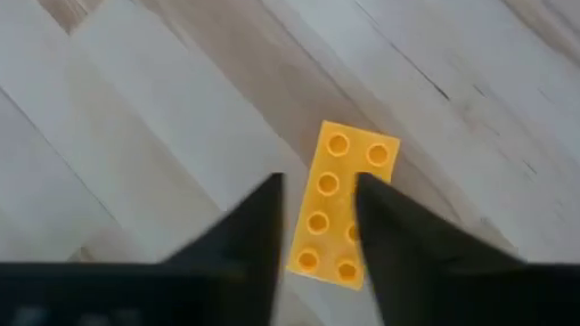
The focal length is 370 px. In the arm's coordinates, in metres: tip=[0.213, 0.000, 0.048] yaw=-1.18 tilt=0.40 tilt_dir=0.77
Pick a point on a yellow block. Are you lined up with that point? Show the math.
Yellow block: pixel (356, 151)
Where the gripper would land: (327, 173)
Gap right in the picture: about 0.011 m
Gap up in the picture: about 0.008 m
Picture right, in the arm's axes = (cos(yaw), sin(yaw)) = (cos(-1.18), sin(-1.18)) = (0.381, -0.925)
Picture up, in the arm's axes = (-sin(yaw), cos(yaw)) = (0.925, 0.381)
Move = gap right * picture right + gap up * picture up = 0.011 * (0.381, -0.925) + 0.008 * (0.925, 0.381) = (0.012, -0.007) m
Goal = tip + move = (0.213, 0.000) + (0.012, -0.007) = (0.225, -0.007) m
Length of the move = sqrt(0.012^2 + (-0.007)^2) = 0.014 m
Lined up (within 0.02 m)? 0.014 < 0.02, so yes
